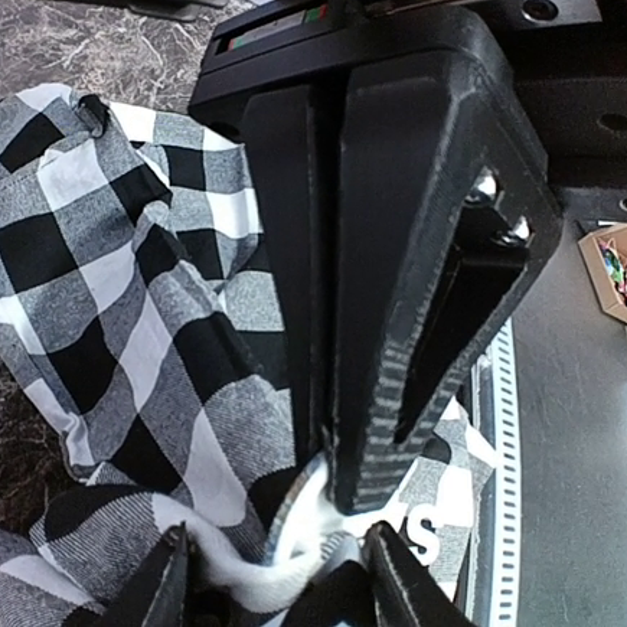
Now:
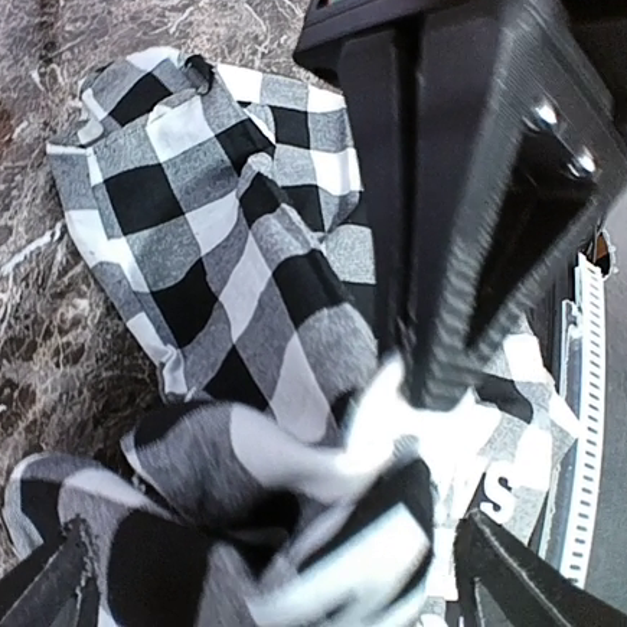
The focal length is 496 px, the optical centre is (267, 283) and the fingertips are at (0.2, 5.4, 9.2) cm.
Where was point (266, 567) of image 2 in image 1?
out of view
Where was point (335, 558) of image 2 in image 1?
out of view
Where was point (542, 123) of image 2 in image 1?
[481, 195]
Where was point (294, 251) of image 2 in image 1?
[195, 314]
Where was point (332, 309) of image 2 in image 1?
[239, 382]
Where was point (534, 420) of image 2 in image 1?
[452, 459]
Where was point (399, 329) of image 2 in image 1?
[322, 434]
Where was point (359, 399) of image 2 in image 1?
[284, 515]
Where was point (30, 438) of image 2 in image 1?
out of view
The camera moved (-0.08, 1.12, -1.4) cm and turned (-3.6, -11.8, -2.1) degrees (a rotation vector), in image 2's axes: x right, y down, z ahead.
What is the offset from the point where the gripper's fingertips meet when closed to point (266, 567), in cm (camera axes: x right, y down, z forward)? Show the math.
Same point in image 1: out of view, so can't triangulate
Depth: about 8.7 cm
Right of the camera: about 0.0 cm
Down from the camera: about 5.6 cm
Offset = (right, down, depth) - fingertips = (0.0, 5.6, 8.7) - (0.2, 5.4, 9.2) = (-0.2, 0.2, -0.5) cm
Is that point where the fingertips would close? yes
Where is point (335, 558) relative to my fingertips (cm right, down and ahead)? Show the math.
Same point in image 1: out of view, so can't triangulate
Depth: about 7.8 cm
Right of the camera: about 1.2 cm
Down from the camera: about 4.8 cm
Offset = (right, down, depth) - fingertips = (1.2, 4.8, 7.8) - (0.2, 5.4, 9.2) = (1.0, -0.6, -1.4) cm
Is that point where the fingertips would close? maybe
